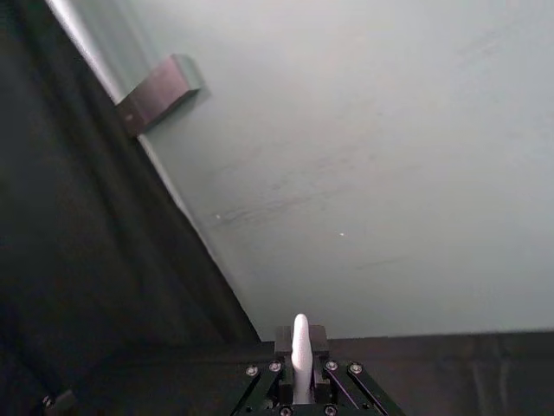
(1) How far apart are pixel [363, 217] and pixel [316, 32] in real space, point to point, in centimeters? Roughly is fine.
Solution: about 38 cm
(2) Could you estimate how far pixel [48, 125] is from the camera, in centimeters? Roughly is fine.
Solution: about 84 cm
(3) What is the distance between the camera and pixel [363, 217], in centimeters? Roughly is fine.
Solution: about 74 cm
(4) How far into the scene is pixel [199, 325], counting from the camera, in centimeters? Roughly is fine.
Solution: about 100 cm
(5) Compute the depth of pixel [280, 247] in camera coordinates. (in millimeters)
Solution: about 882 mm
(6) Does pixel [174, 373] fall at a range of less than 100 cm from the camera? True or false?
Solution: true
